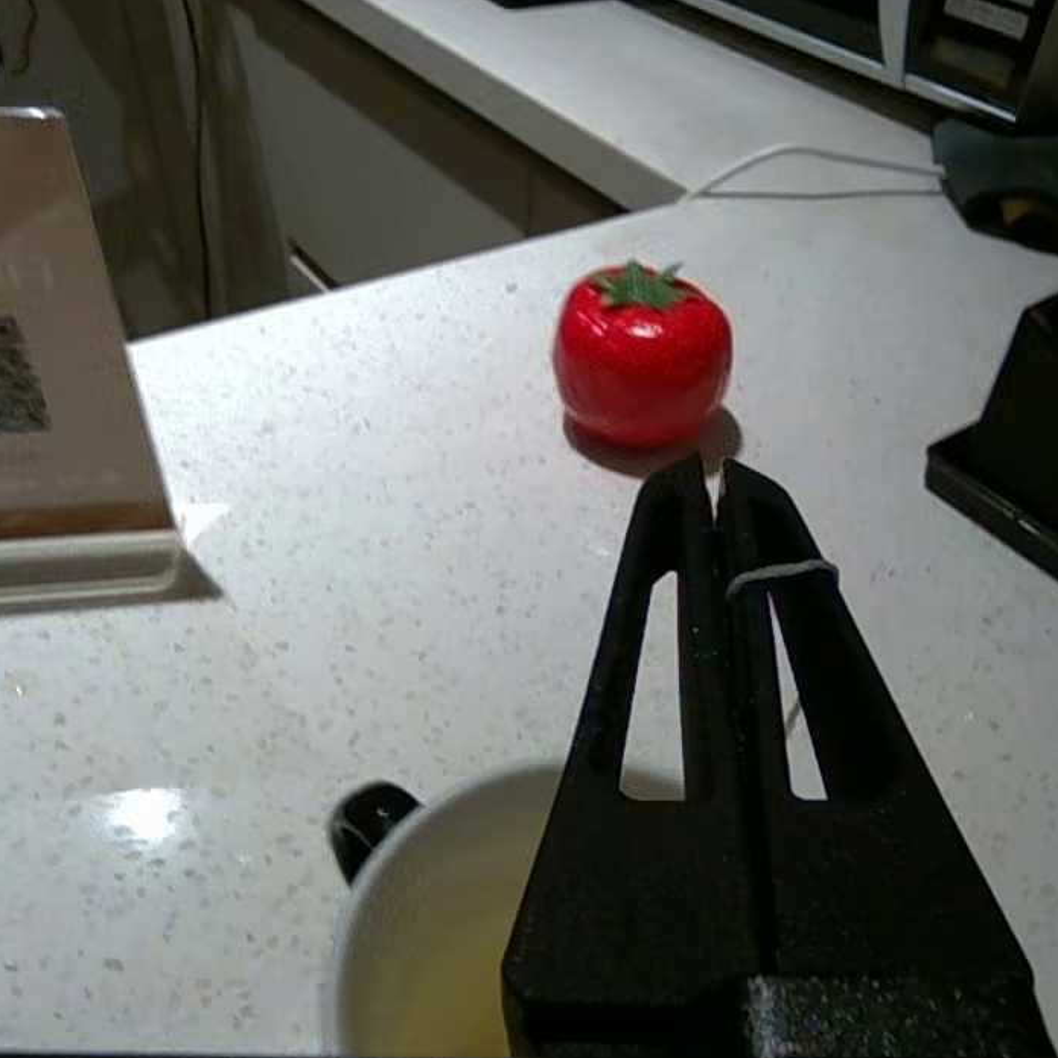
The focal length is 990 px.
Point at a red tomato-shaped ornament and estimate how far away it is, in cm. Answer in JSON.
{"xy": [643, 355], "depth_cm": 39.3}
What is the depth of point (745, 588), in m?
0.101
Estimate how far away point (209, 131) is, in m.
1.383
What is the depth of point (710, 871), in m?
0.074
